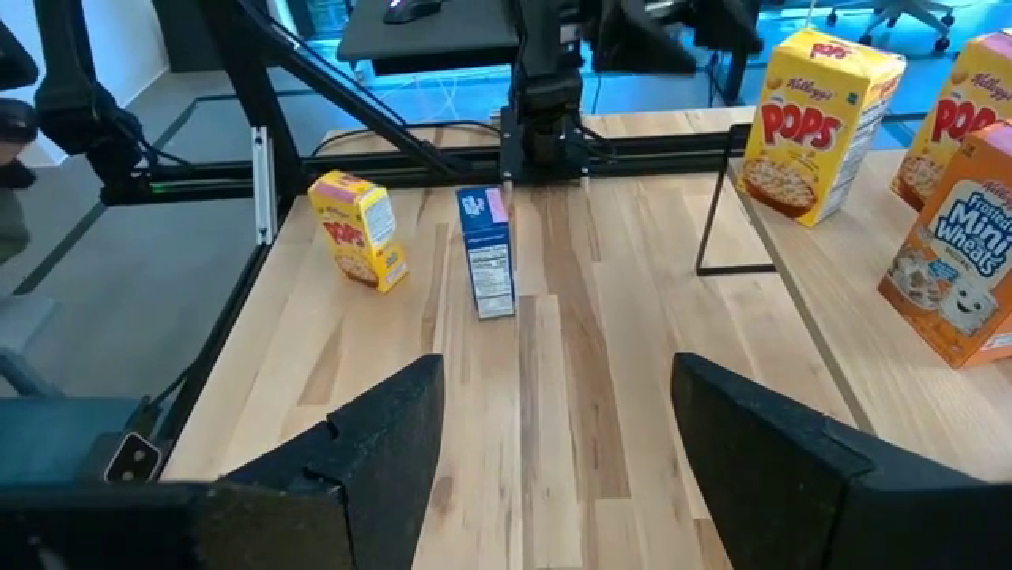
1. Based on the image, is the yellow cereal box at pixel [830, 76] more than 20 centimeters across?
No.
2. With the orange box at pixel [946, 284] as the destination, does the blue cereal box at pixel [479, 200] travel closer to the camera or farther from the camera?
Closer.
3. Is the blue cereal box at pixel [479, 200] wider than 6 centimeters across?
No.
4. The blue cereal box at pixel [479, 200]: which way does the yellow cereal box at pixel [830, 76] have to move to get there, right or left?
Left.
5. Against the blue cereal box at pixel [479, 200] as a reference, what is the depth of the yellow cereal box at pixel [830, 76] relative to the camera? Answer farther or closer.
Closer.
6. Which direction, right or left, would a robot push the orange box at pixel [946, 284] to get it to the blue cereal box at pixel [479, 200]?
Left.
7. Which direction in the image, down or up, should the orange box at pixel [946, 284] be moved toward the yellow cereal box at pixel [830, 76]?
Up.
